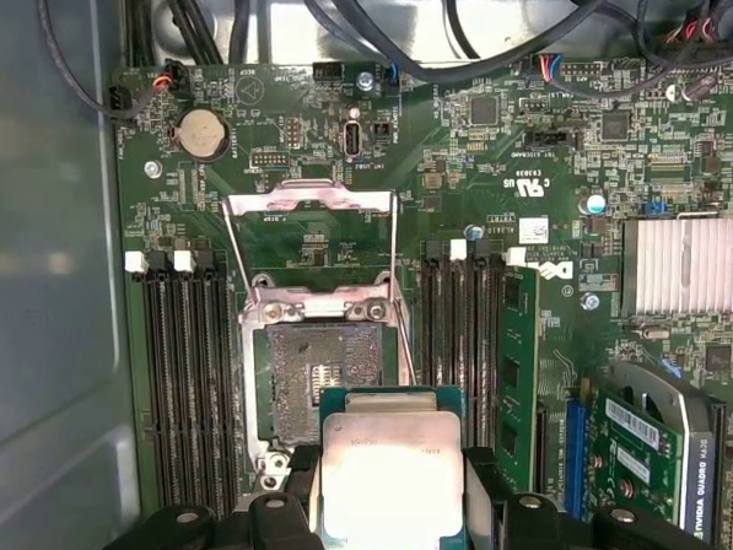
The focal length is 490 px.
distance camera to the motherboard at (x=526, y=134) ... 0.21 m
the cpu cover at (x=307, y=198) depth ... 0.21 m
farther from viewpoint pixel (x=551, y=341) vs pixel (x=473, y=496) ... pixel (x=551, y=341)
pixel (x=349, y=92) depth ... 0.21 m
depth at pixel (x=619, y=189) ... 0.22 m
